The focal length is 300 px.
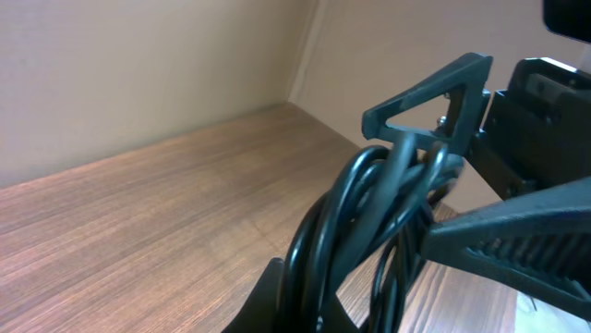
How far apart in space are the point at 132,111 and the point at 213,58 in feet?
0.697

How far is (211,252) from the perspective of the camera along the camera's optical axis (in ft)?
1.667

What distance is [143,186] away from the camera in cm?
57.3

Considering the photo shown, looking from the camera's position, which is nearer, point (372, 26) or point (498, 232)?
point (498, 232)

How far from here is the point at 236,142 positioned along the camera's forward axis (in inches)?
30.08

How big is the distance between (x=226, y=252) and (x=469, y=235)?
46.6 centimetres

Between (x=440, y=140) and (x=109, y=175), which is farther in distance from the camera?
(x=109, y=175)

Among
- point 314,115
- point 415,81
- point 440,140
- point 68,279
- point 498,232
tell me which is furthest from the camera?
point 314,115

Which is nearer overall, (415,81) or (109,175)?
(109,175)

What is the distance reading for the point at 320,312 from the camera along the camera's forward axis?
0.062 meters

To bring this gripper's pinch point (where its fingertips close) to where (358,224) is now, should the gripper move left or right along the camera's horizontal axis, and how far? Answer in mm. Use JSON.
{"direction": "right", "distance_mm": 18}

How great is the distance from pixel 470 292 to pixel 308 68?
732mm

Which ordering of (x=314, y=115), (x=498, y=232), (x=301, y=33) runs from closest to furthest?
(x=498, y=232) → (x=301, y=33) → (x=314, y=115)

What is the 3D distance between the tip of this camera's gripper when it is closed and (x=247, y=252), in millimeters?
456

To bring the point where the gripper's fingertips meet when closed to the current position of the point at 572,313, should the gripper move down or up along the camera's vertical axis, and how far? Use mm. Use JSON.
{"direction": "down", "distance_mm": 21}

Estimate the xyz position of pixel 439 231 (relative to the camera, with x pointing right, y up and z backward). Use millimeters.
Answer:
(50, -23, -104)

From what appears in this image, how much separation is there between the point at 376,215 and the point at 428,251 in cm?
4.0

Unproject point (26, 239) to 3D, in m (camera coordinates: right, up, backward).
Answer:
(-0.397, -0.106, -0.436)

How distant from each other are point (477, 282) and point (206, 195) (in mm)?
599

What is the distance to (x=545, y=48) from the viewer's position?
0.600 meters

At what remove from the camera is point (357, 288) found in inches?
21.11

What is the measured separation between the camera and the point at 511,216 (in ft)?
0.321

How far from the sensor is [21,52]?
16.57 inches

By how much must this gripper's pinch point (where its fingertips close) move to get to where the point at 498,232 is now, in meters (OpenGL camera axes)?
(0.069, 0.012, -0.005)

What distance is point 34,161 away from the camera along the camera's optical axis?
1.695 feet

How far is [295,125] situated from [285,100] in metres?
0.135

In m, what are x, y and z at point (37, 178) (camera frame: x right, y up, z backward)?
(-0.451, -0.020, -0.517)
